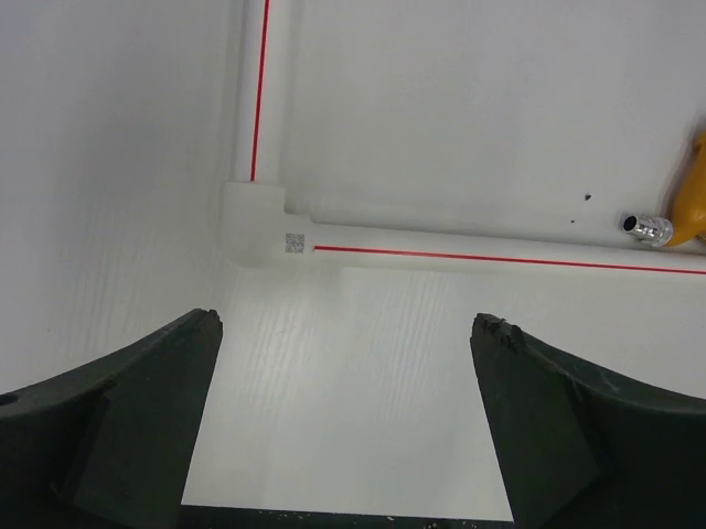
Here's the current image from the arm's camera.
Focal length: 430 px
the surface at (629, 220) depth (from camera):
331 mm.
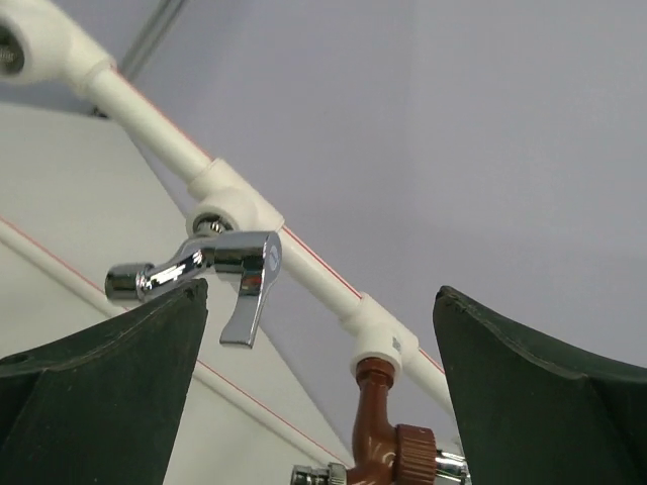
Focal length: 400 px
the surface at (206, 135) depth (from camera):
821 mm.
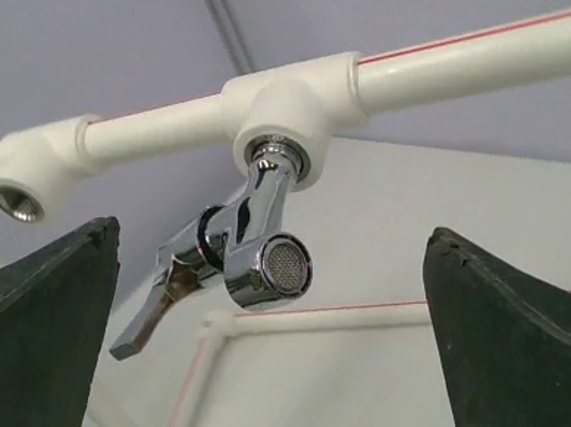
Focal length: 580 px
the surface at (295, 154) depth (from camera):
229 mm.
